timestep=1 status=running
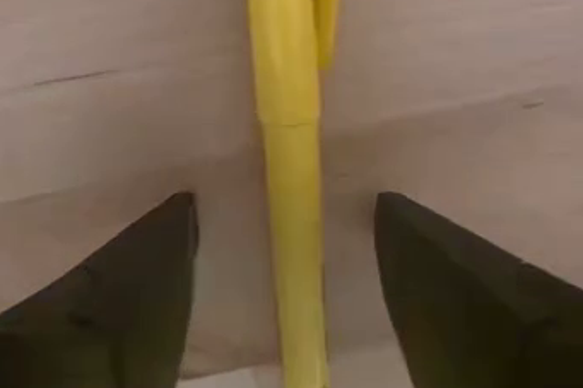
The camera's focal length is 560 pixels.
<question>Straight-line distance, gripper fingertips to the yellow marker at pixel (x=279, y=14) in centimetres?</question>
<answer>4.0 centimetres</answer>
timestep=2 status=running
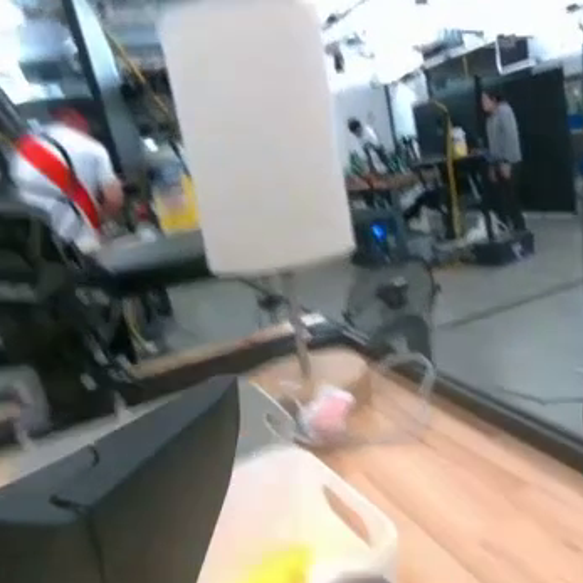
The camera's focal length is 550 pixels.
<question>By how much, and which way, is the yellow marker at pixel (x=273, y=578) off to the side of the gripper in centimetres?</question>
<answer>7.0 centimetres to the left</answer>
